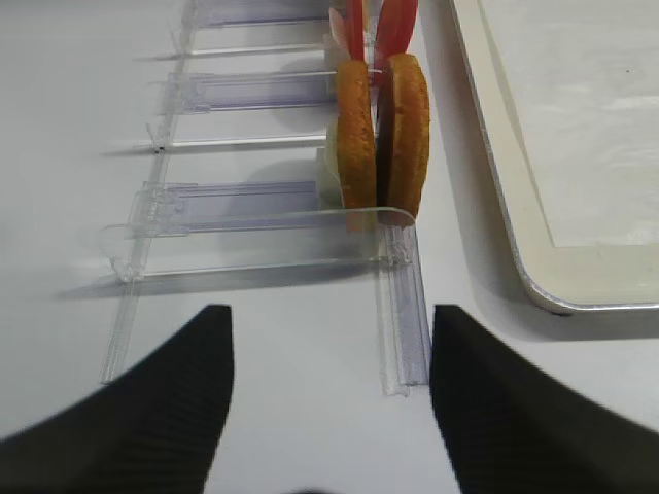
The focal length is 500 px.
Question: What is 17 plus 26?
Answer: 43

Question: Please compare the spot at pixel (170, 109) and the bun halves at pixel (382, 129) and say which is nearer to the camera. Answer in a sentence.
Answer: The bun halves at pixel (382, 129) is closest.

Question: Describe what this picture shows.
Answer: A clear plastic rack on a pale surface holds upright orange-brown and red pieces next to a shallow tray, with dark gripper fingers in the foreground.

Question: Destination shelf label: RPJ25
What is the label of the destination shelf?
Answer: RPJ25

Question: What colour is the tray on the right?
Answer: Cream or off-white

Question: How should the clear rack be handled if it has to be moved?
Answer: Gently, keeping it level

